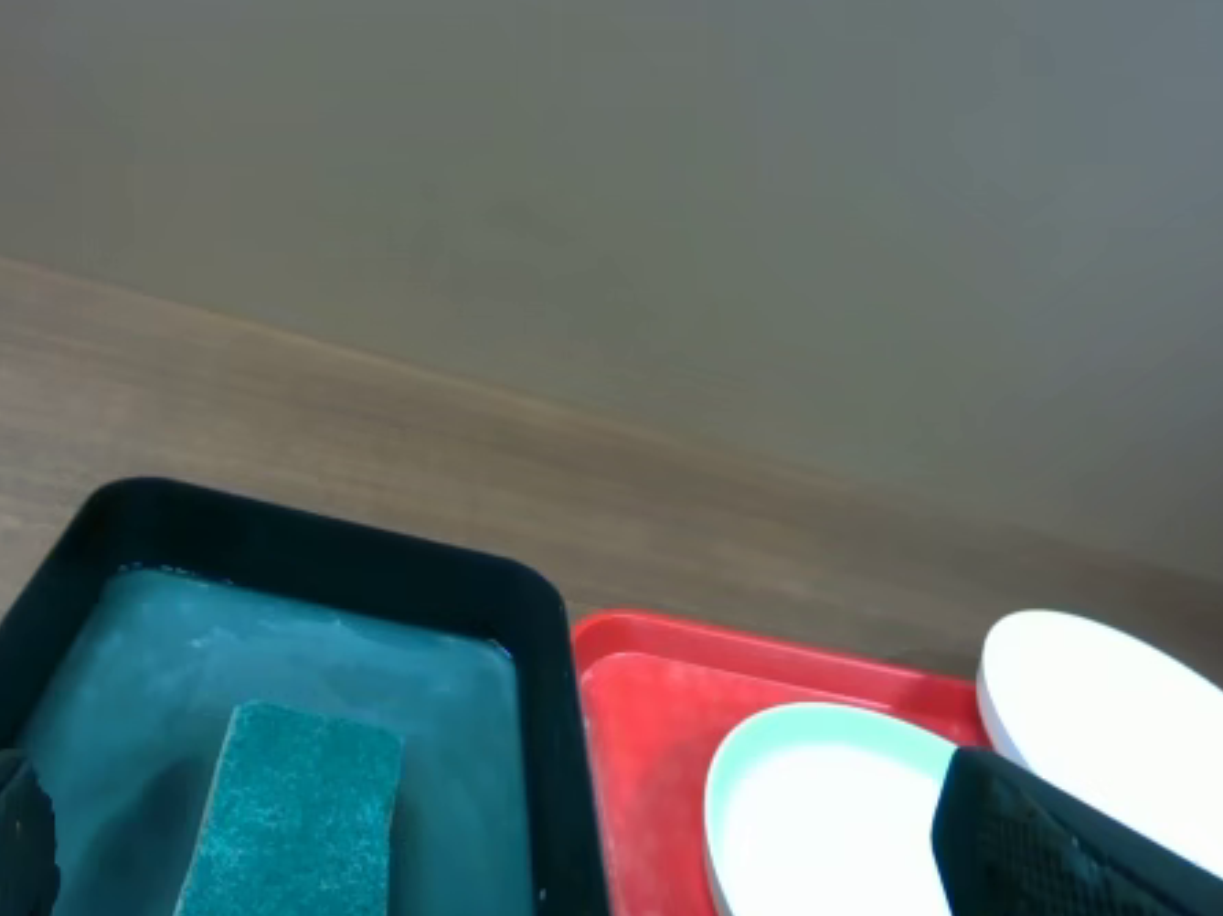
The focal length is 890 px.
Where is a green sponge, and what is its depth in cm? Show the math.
Position in the image: (283, 903)
Opposite edges: (201, 838), (386, 854)
Apparent size = sqrt((386 - 201)^2 + (854 - 838)^2) = 186 px
True size: about 5.0 cm
Distance = focal length * true size / apparent size = 890 * 5.0 / 186 = 23.9 cm
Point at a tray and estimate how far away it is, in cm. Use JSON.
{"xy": [678, 676], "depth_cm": 39.9}
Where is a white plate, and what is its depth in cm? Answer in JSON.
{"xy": [1106, 717], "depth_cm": 45.8}
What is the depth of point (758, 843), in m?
0.327
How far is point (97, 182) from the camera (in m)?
0.549
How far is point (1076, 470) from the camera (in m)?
0.662
